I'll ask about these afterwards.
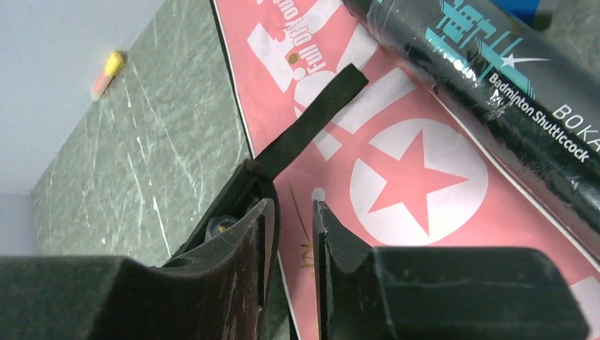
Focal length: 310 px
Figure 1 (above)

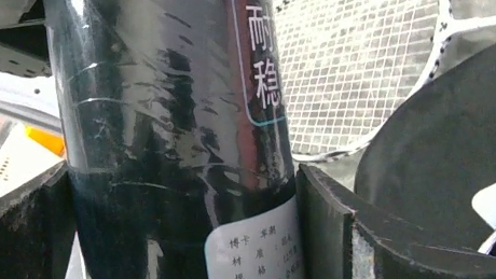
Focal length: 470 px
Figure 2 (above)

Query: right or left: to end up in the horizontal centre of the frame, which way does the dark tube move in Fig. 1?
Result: Left.
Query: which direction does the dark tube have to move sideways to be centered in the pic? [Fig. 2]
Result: Right.
